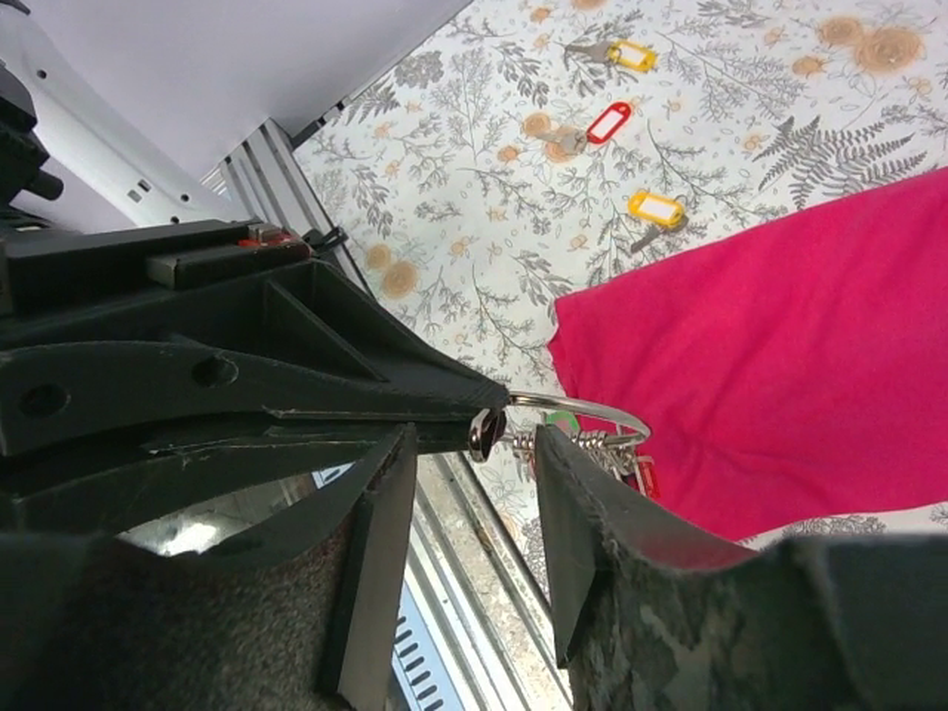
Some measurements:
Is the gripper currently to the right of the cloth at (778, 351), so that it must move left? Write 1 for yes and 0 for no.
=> 0
